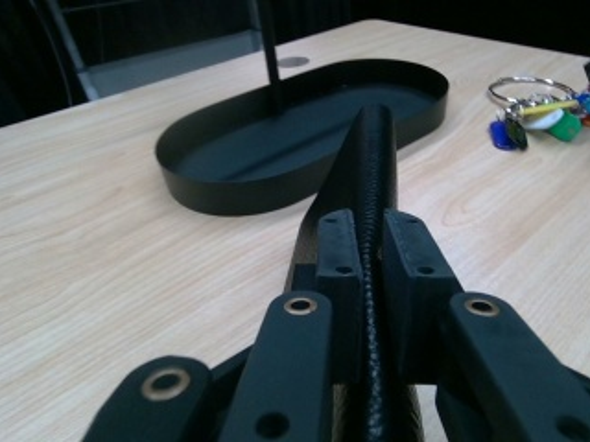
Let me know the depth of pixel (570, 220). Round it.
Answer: Roughly 10 inches
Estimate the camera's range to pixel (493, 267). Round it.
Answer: Roughly 9 inches
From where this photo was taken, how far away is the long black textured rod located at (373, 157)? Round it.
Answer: Roughly 7 inches
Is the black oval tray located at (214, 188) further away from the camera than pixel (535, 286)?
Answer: Yes
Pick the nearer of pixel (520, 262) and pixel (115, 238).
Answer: Pixel (520, 262)
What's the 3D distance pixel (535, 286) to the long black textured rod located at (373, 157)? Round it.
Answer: Roughly 5 inches
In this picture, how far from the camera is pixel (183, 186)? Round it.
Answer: Roughly 12 inches
